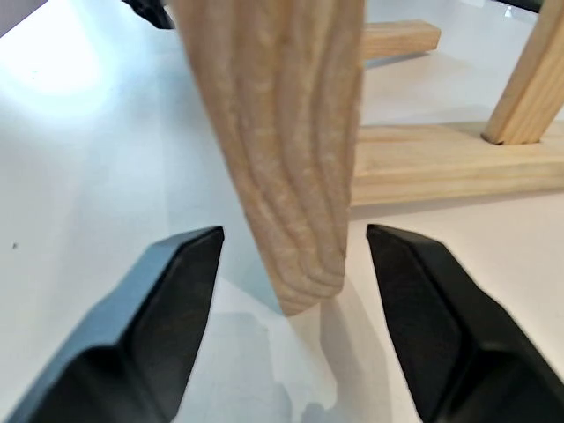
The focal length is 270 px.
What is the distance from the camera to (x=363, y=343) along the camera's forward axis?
3.83 inches

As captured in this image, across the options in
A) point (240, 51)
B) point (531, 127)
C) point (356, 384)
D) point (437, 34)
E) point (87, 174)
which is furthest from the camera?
point (437, 34)

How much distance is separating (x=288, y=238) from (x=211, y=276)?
1.19 inches

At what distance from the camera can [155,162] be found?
164mm

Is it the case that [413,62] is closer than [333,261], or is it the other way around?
[333,261]

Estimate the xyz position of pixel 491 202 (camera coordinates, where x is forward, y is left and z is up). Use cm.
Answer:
(14.0, -10.7, 1.2)

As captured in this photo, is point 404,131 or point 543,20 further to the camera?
point 404,131

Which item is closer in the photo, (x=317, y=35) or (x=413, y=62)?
(x=317, y=35)

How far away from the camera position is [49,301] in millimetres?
105

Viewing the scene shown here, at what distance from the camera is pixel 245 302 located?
107 millimetres

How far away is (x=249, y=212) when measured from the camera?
69 millimetres

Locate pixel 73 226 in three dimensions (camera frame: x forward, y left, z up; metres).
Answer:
(0.131, 0.103, -0.001)

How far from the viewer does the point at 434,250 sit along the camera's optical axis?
2.69 inches

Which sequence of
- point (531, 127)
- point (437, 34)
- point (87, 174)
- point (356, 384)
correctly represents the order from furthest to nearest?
point (437, 34) > point (87, 174) > point (531, 127) > point (356, 384)

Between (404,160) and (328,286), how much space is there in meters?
0.064

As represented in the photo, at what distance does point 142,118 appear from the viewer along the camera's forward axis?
198mm

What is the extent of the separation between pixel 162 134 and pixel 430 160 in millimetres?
166

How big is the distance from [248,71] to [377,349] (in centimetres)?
9.5

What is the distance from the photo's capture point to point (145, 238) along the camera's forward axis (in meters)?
0.126

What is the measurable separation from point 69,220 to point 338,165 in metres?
0.139

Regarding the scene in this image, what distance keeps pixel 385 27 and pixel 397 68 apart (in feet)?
0.129

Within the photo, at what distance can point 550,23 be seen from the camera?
0.287 ft

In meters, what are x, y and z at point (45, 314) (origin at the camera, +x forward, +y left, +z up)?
(0.102, 0.092, -0.034)
